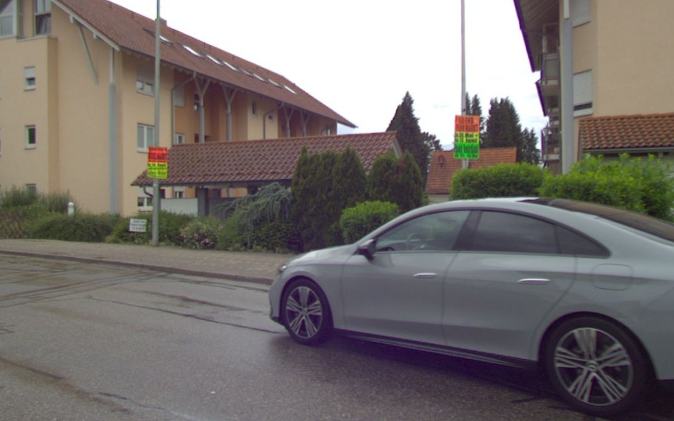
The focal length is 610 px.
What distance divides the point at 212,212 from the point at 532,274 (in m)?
17.1

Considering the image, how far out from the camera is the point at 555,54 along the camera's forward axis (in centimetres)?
2317

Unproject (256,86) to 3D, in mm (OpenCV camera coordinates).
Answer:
(-5313, -7931, 39635)

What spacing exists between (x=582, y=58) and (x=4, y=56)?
2605 centimetres

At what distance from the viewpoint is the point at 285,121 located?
4748cm

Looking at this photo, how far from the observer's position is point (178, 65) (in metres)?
29.2

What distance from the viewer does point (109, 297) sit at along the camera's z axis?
27767mm

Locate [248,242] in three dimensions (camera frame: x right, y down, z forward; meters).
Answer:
(-2.29, 0.79, 15.73)

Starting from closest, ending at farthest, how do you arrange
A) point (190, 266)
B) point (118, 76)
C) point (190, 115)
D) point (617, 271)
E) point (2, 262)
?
point (617, 271) → point (190, 266) → point (2, 262) → point (118, 76) → point (190, 115)

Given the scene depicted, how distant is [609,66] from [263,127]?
1022 inches

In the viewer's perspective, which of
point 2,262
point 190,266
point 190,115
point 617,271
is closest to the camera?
point 617,271

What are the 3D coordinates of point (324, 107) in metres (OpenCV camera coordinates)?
(-1.17, -8.99, 54.28)

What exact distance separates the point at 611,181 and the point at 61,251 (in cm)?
1393

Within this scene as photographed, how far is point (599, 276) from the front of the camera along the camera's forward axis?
13.7 ft

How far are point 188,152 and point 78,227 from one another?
186 inches

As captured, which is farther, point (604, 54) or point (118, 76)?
point (118, 76)

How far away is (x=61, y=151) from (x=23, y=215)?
568cm

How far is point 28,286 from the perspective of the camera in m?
9.93

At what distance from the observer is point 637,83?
18.2 metres

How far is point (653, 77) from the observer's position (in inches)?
711

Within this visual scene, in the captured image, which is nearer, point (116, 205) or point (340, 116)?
point (116, 205)

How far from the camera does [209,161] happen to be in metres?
20.7

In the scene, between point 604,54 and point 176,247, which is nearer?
point 176,247
